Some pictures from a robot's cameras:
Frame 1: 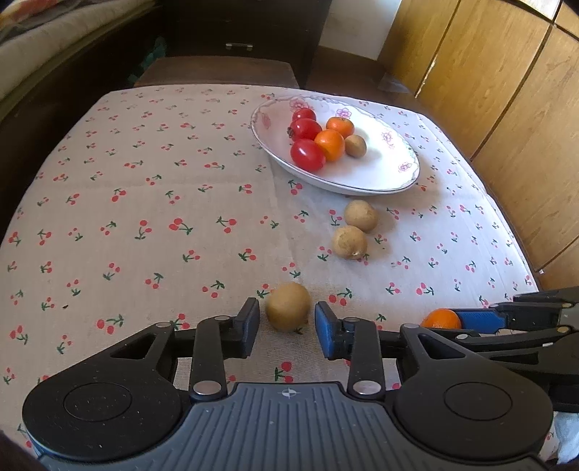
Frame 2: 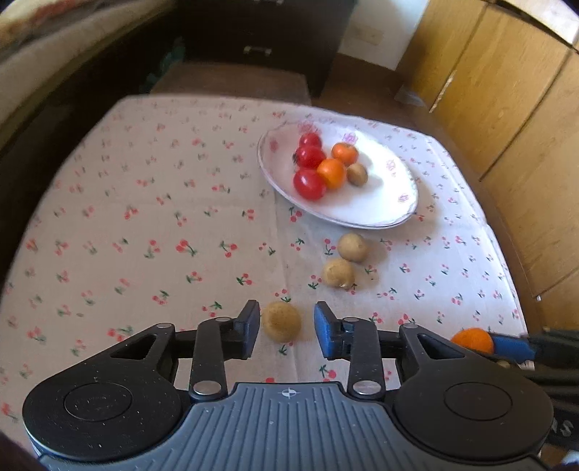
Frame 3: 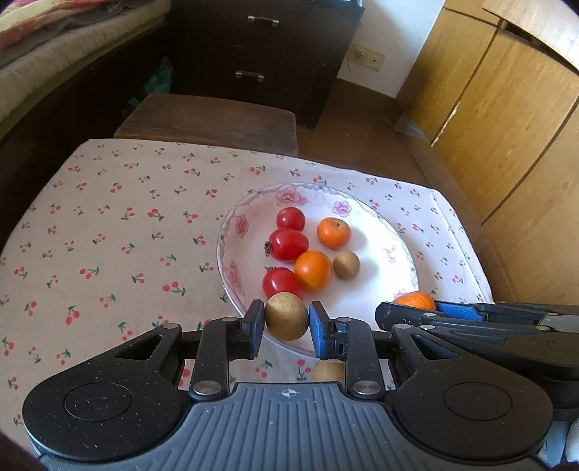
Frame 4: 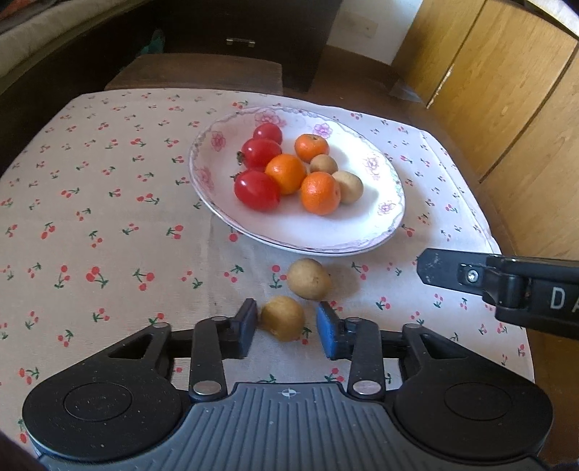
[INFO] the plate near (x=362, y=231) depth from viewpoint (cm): 21.1
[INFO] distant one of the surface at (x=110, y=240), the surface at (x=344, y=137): surface at (x=344, y=137)
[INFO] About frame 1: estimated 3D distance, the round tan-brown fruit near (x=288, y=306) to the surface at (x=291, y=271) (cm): 5.0
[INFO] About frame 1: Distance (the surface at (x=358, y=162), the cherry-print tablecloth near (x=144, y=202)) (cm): 22.1
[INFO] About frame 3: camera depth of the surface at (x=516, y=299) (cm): 52.7
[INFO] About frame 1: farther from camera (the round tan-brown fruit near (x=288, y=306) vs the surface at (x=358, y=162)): surface at (x=358, y=162)
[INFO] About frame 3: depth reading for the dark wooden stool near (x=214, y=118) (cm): 38.1
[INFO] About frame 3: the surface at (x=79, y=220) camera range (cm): 21.3
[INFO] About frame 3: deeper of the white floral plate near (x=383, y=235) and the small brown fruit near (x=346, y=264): white floral plate
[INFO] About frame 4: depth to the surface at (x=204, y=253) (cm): 18.6
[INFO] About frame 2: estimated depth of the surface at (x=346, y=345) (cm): 10.1
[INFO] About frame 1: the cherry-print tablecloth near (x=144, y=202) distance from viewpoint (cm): 20.0
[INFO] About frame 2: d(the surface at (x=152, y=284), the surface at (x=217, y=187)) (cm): 12.1
